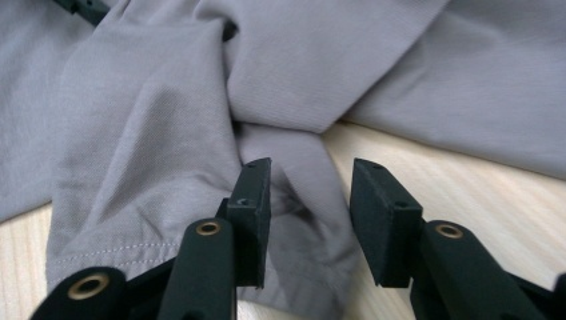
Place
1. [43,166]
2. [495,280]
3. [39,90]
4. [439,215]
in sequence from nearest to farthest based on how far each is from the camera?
[495,280] → [439,215] → [43,166] → [39,90]

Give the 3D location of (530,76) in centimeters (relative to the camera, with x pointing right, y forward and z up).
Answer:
(12.7, 14.8, 4.3)

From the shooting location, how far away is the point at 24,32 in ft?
0.659

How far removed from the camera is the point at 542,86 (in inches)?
5.68

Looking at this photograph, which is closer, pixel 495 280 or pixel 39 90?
pixel 495 280

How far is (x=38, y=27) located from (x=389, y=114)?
24.3cm

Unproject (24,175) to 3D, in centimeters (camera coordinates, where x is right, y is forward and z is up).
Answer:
(-13.5, 15.1, -0.8)

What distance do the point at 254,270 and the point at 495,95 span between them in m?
0.154

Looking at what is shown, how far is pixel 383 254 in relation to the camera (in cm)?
7.4

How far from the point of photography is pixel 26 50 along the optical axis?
0.194 m

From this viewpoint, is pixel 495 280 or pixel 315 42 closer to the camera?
pixel 495 280

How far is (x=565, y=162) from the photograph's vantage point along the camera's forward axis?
0.129 meters

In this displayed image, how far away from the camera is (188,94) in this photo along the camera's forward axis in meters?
0.146

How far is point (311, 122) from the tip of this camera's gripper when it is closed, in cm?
3.7

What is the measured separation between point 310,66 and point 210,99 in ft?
0.172

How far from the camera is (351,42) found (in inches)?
5.75

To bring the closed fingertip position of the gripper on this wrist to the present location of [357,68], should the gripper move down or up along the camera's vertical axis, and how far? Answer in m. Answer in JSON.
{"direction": "up", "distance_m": 0.051}

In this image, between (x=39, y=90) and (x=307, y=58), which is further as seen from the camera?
(x=39, y=90)

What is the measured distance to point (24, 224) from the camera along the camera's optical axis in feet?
0.457

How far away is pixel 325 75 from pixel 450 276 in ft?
0.358

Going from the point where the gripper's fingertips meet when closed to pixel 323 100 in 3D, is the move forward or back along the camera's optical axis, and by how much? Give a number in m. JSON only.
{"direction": "forward", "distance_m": 0.027}

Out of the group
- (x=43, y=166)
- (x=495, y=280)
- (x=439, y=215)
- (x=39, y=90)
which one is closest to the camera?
(x=495, y=280)

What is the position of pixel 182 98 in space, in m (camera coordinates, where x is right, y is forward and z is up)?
(-0.050, 0.145, 0.031)

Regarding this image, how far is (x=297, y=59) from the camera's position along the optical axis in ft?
0.481

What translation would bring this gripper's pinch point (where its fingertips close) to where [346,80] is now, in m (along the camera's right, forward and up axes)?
(0.022, 0.028, 0.045)

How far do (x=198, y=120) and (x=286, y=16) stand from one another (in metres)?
0.075

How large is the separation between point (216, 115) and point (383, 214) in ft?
0.320
